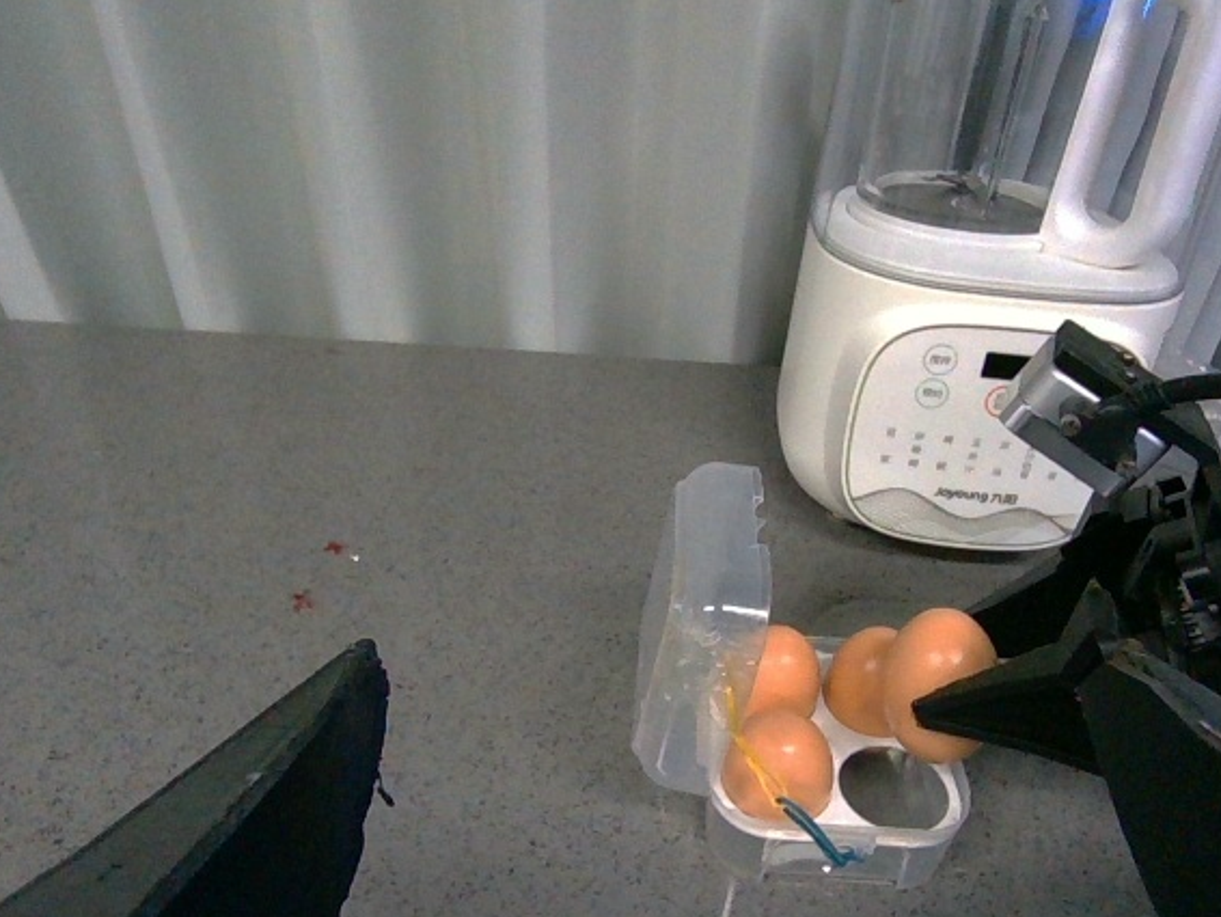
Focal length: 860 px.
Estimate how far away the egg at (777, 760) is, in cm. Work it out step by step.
Physical size ≈ 4.0 cm
Endpoints: (777, 708), (777, 820)
Size in pixels = 820 - 708 = 112 px
Distance = focal length · physical size / size in pixels = 860 · 4.0 / 112 = 30.7 cm
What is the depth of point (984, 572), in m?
0.505
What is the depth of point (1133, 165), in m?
0.432
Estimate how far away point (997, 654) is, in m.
0.331
